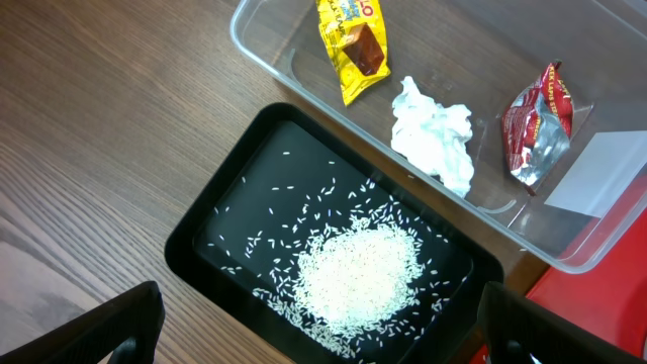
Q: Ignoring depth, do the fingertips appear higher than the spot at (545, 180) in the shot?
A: no
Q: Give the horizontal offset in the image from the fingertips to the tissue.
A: right: 9.7 cm
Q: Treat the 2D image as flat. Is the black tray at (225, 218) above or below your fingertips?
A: above
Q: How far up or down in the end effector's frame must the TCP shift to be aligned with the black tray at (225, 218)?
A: down: 10.8 cm
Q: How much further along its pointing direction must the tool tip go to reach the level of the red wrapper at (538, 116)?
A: roughly 20.4 cm
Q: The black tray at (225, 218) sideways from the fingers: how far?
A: left: 10.0 cm
